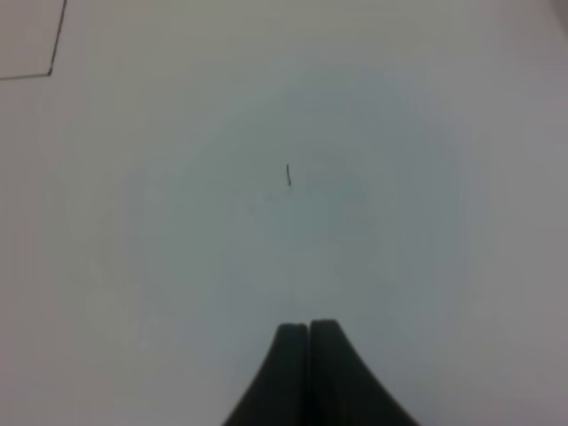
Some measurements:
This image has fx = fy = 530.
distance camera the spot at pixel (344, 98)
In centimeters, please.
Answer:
about 47.4 centimetres
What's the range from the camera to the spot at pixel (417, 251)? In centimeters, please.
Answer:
about 39.5 centimetres
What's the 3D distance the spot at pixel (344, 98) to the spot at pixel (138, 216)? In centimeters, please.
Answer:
about 20.6 centimetres
